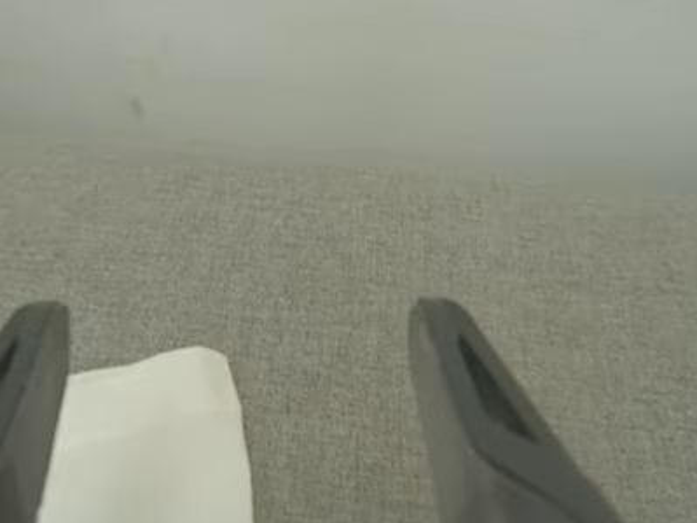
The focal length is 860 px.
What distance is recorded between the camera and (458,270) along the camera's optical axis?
0.681ft

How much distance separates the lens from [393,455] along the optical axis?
0.170 meters

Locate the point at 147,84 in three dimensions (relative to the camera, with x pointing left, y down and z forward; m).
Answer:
(0.092, -0.080, 0.382)

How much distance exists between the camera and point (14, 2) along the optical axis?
1.162 feet

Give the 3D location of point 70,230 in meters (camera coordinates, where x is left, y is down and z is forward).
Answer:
(0.069, -0.008, 0.207)

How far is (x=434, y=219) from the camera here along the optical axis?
0.220 m

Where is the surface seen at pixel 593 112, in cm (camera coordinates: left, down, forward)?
(-10.2, -6.3, 37.1)

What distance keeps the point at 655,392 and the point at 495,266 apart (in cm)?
4.5

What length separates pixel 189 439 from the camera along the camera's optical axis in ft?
0.549

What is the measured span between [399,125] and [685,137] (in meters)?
0.120

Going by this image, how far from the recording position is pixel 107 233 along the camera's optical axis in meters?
0.207

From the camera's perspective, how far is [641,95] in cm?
36.2

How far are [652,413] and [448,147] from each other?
22.4 centimetres

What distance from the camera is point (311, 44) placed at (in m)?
0.358

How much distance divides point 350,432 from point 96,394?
5.2 cm

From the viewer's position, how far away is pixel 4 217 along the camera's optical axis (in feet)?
0.681

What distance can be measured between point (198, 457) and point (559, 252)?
10.3cm
